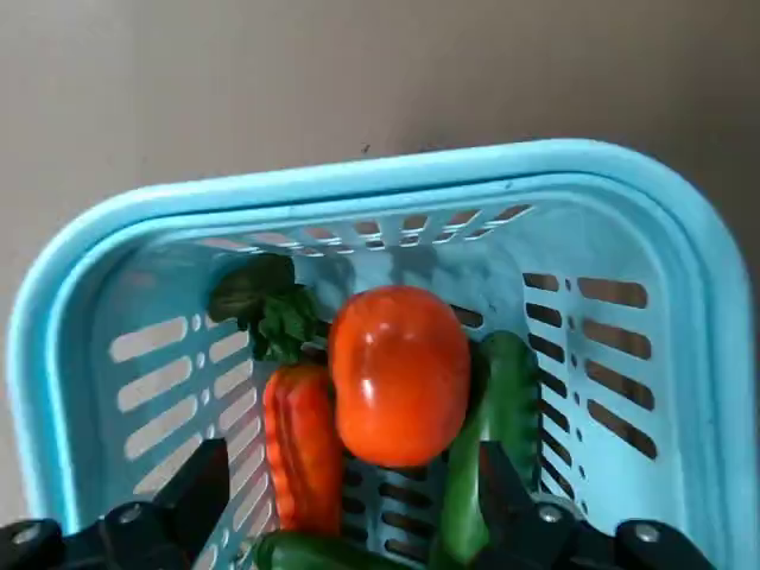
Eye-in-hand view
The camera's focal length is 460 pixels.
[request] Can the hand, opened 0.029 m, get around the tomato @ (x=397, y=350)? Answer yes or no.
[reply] no
